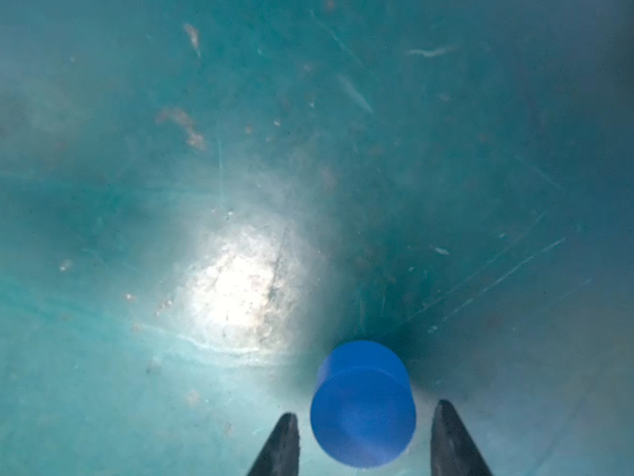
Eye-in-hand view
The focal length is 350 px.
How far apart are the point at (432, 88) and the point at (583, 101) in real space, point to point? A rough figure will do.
About 4 cm, straight-line.

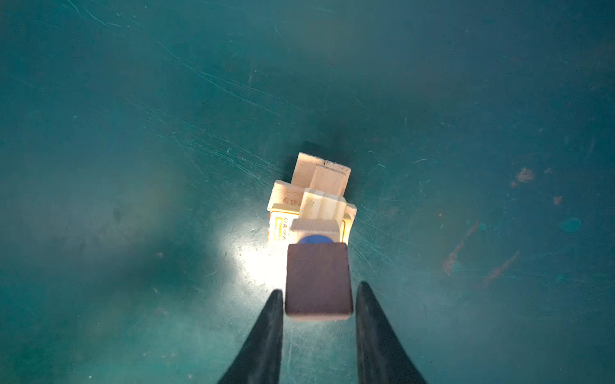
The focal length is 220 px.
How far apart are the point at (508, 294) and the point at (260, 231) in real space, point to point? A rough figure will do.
About 26 cm, straight-line.

